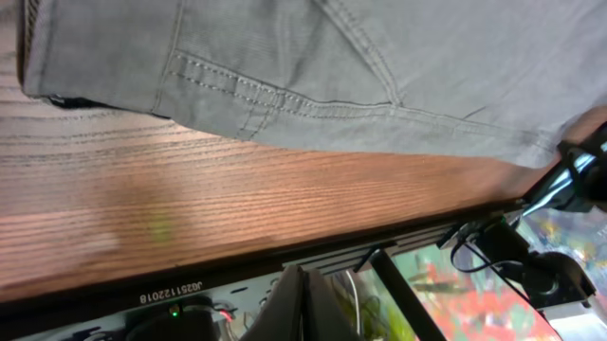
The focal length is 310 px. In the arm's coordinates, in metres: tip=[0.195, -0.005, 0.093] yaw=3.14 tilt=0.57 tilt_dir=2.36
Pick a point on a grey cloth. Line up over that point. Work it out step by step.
Grey cloth: at (462, 77)
Going straight down, the gripper lands at: (217, 93)
Offset right in the picture ≈ 0.185 m
Offset up in the picture ≈ -0.036 m, ignoring height (the point only appears above the landing spot because of the viewpoint)
Picture right, in the arm's axes = (cos(yaw), sin(yaw)) = (cos(3.14), sin(3.14)) = (-1.000, 0.002)
Picture up, in the arm's axes = (-sin(yaw), cos(yaw)) = (-0.002, -1.000)
Move = offset right × picture right + offset up × picture up = 0.185 × (-1.000, 0.002) + (-0.036) × (-0.002, -1.000) = (-0.185, 0.036) m
New position = tip + move = (0.195, -0.005) + (-0.185, 0.036) = (0.010, 0.031) m
Length of the move = √((-0.185)² + 0.036²) = 0.188 m
Lined up to begin with (within 0.02 m)? 0.188 ≥ 0.02, so no
